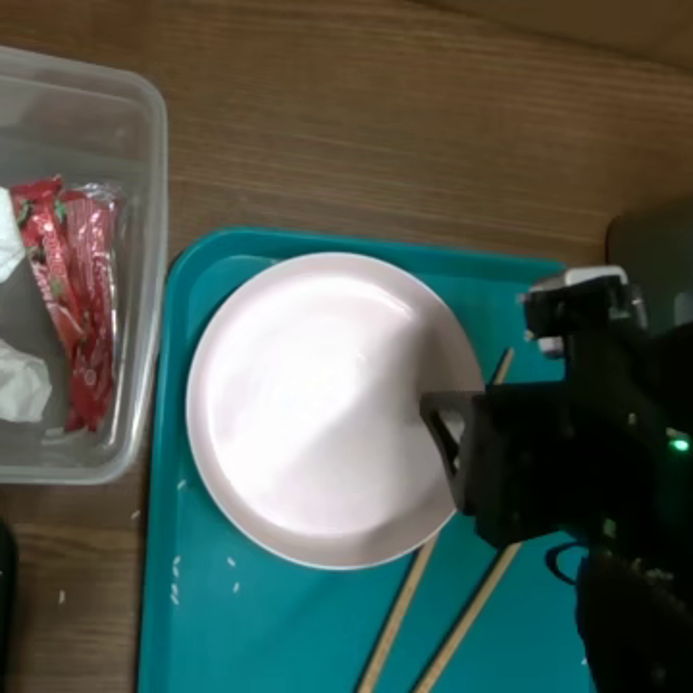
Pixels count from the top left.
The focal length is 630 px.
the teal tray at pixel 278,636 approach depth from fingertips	7.1 inches.
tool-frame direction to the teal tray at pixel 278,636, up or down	Down.
